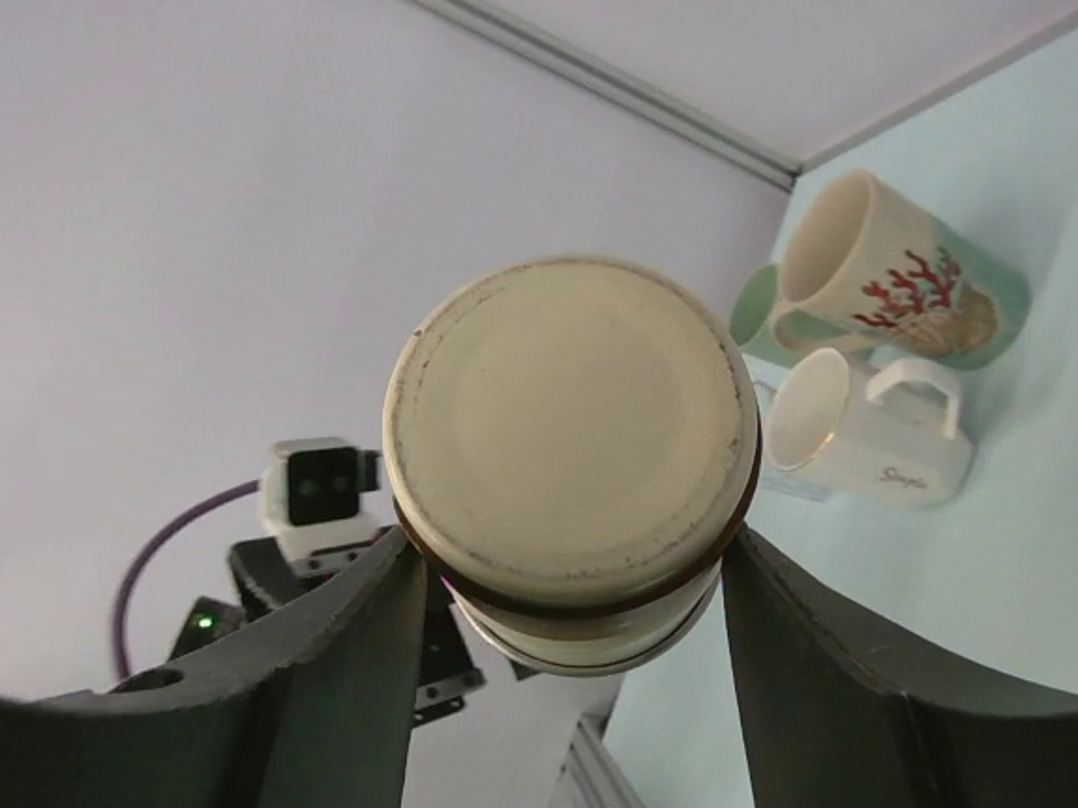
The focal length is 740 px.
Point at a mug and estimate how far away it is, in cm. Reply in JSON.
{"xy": [846, 426], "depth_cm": 42.5}
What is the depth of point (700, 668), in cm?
69.8
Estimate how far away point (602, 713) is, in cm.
93.1
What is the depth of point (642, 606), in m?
0.118
